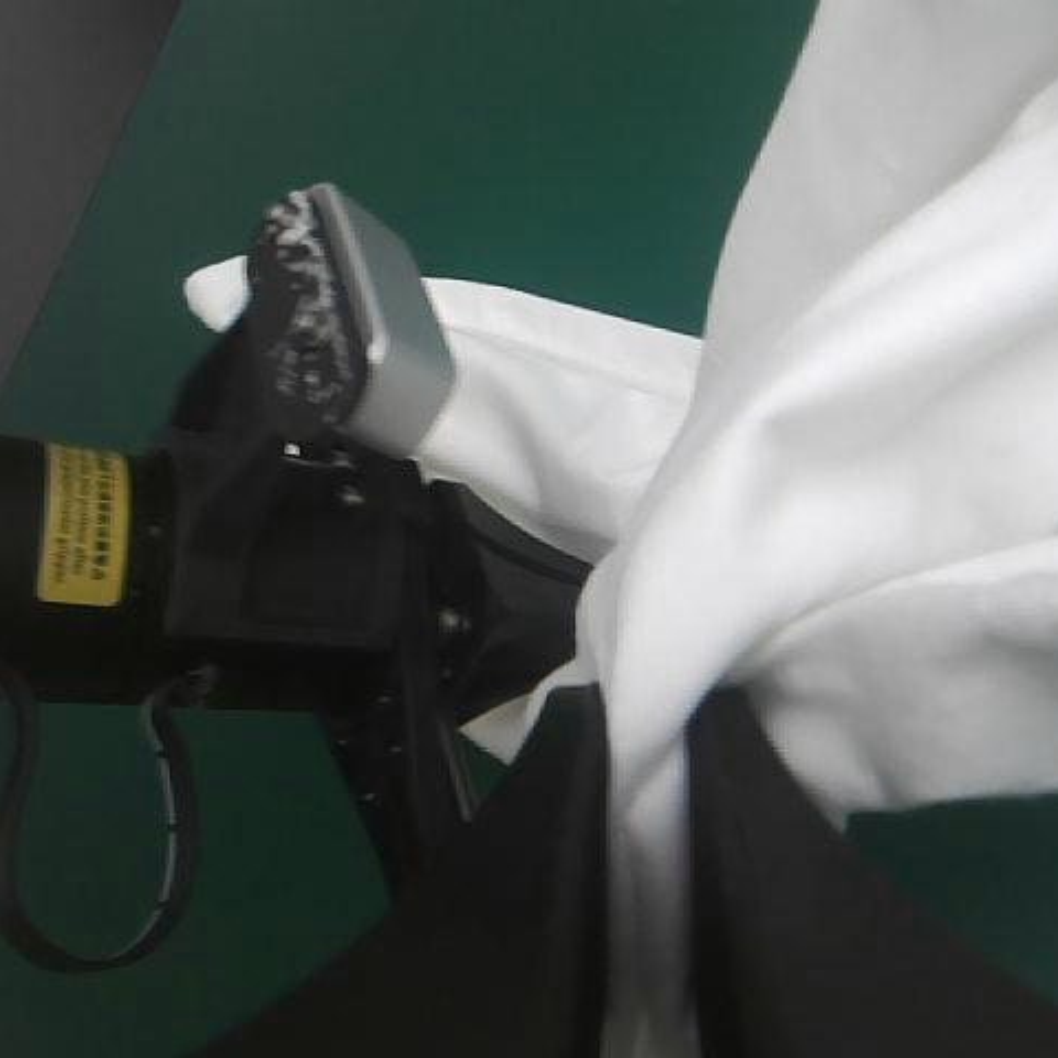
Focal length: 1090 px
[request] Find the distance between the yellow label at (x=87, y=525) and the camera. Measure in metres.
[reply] 0.221 m.
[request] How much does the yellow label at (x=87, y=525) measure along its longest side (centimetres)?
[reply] 3.3 cm.
